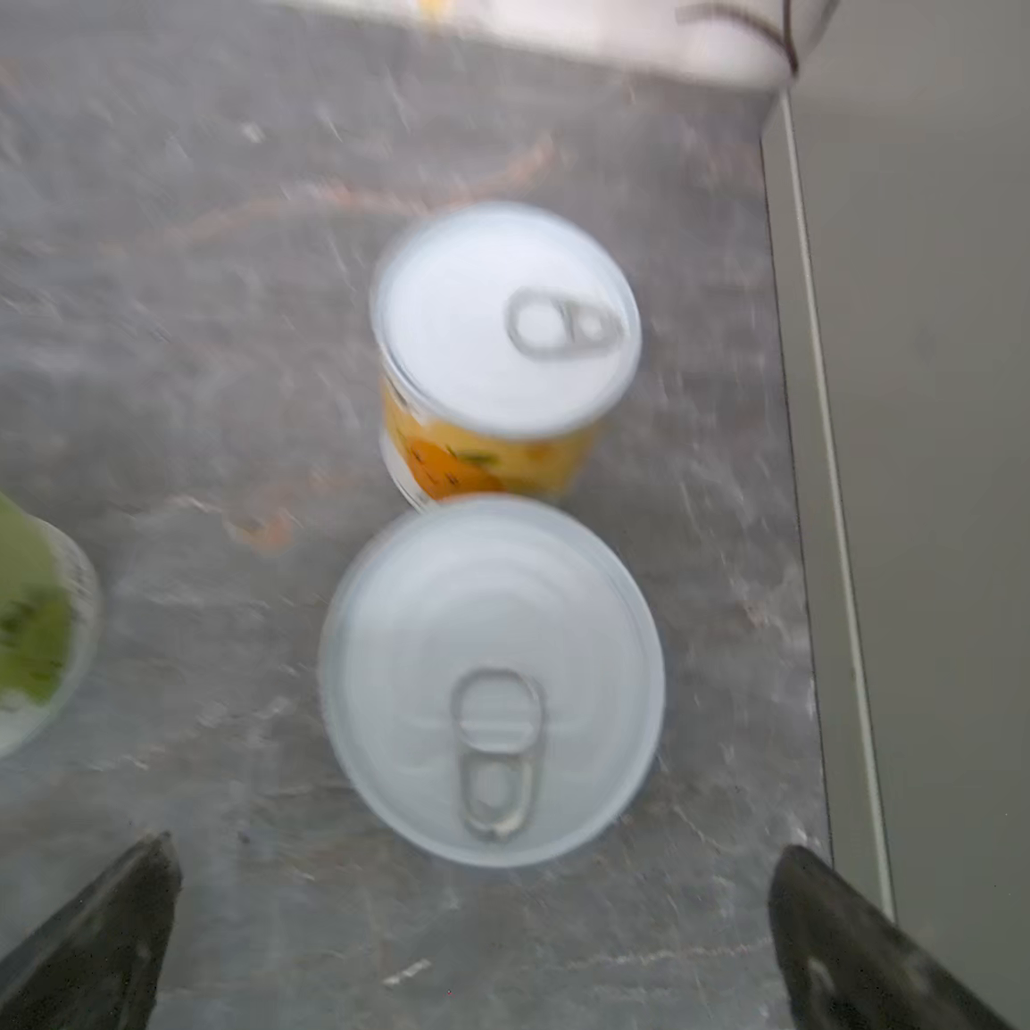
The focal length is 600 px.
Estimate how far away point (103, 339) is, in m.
0.22
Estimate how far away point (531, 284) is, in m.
0.17
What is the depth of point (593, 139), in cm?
28.9
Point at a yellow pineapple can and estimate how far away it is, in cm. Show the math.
Pixel: (506, 314)
Edge pixels: (384, 359), (639, 345)
Size in the image = √((639 - 384)² + (359 - 345)²) = 255 px
Actual size ≈ 7.1 cm
Distance = focal length · actual size / size in the image = 600 · 7.1 / 255 = 16.7 cm
